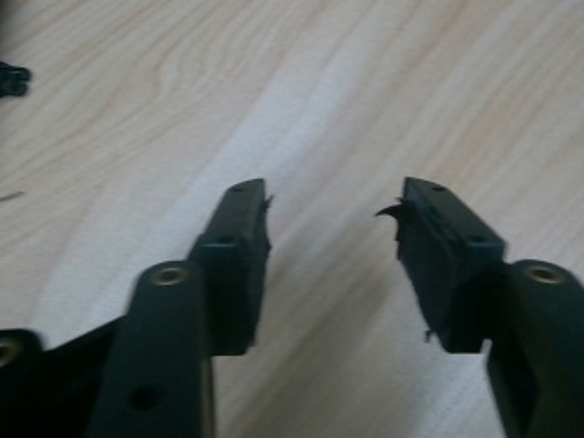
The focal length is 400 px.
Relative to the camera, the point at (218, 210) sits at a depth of 8.8 centimeters.
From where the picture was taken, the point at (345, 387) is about 10.7 centimeters away.
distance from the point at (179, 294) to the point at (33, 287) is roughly 7.3 centimeters
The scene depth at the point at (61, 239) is 12.1 centimeters.
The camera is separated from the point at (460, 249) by 7.3 centimeters.
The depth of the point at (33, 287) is 11.6 centimeters.
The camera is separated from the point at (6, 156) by 13.2 centimeters.
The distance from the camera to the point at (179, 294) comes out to 6.8 centimeters.
